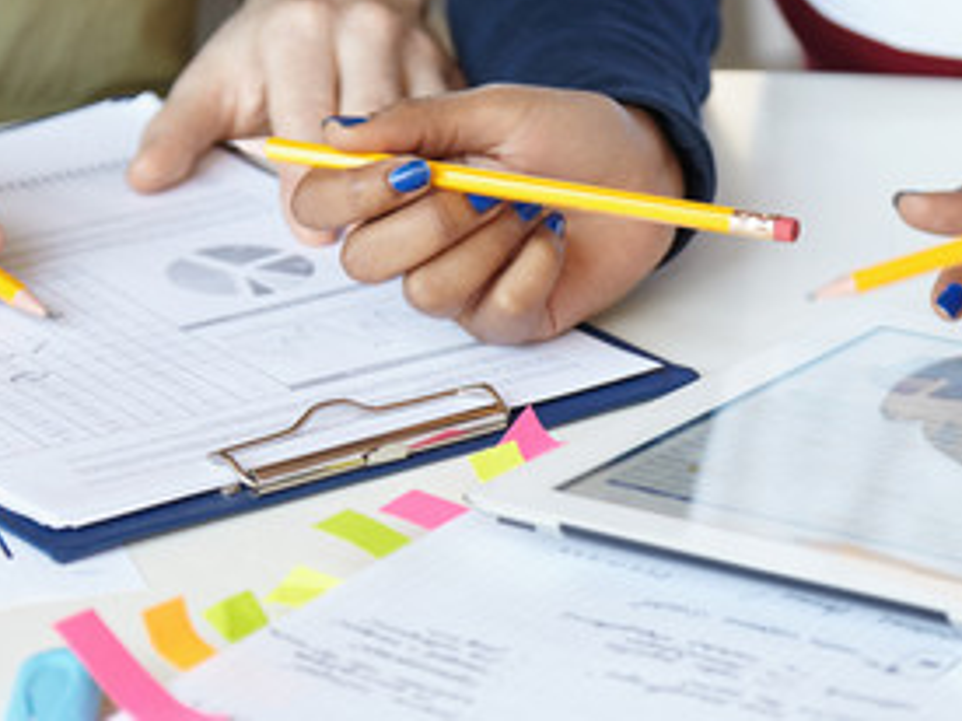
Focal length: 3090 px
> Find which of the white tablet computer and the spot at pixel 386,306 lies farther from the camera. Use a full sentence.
As for the white tablet computer and the spot at pixel 386,306, the farther away is the spot at pixel 386,306.
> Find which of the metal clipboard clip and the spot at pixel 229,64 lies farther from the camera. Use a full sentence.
As for the metal clipboard clip and the spot at pixel 229,64, the farther away is the spot at pixel 229,64.
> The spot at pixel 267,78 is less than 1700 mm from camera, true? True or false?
true
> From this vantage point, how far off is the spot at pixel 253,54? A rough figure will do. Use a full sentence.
The spot at pixel 253,54 sits 1243 mm from the camera.
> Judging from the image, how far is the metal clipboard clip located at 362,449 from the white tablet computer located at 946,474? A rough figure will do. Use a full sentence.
A string stretched from the metal clipboard clip located at 362,449 to the white tablet computer located at 946,474 would measure 179 mm.
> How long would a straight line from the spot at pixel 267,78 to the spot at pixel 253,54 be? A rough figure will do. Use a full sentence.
The estimated distance from the spot at pixel 253,54 to the spot at pixel 267,78 is 16 mm.
